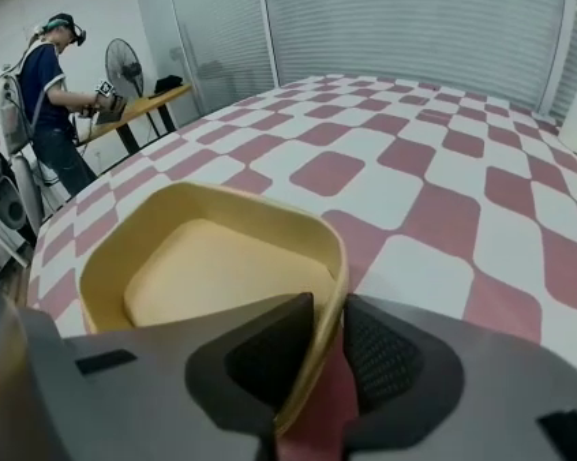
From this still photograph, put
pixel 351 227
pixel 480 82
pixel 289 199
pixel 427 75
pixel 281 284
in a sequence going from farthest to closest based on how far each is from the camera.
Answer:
pixel 427 75 → pixel 480 82 → pixel 289 199 → pixel 351 227 → pixel 281 284

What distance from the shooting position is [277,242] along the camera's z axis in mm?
147

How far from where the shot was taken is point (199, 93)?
1.507m

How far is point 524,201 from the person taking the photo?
132 millimetres

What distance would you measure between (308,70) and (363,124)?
2.122ft

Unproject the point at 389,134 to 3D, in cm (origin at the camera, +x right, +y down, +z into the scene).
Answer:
(15.2, -14.6, 26.6)

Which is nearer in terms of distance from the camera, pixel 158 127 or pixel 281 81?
pixel 281 81

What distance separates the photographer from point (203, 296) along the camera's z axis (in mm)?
153

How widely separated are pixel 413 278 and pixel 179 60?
2227 mm

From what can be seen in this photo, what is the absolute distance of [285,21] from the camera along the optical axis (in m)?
0.601

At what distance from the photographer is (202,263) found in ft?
0.528

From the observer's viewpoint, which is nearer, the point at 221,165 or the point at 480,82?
the point at 221,165

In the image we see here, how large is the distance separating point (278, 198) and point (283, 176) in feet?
0.131

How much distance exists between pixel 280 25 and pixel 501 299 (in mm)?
1085

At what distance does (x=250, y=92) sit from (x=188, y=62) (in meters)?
0.830

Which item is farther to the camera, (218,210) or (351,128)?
(351,128)

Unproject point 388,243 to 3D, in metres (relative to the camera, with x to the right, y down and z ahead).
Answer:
(0.080, 0.012, 0.155)

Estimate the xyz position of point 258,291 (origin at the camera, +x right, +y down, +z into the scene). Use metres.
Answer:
(-0.021, 0.042, 0.146)

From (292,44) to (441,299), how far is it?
100.5 centimetres

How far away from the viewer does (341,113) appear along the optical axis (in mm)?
347

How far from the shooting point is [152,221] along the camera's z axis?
0.161 metres

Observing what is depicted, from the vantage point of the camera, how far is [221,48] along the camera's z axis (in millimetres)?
963

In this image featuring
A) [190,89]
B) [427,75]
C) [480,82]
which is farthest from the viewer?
[190,89]
